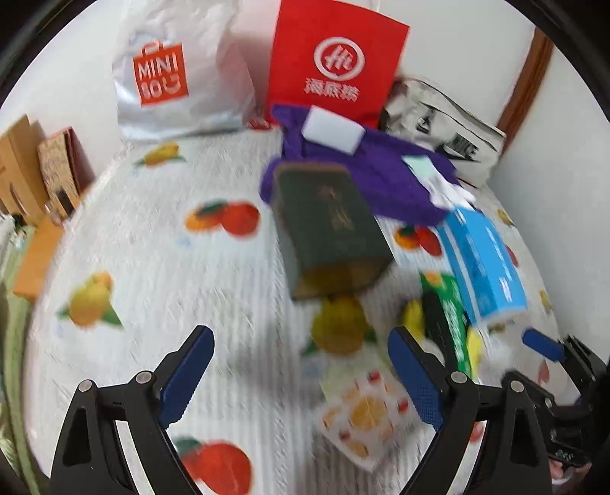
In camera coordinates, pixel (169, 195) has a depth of 24.9 centimetres.
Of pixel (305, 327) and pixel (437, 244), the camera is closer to pixel (305, 327).
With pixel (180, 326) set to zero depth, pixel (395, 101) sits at 20.6 centimetres.
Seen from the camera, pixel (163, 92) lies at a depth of 22.5 centimetres.
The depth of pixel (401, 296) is 23.2 centimetres.
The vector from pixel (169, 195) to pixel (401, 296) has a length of 29.6 centimetres.
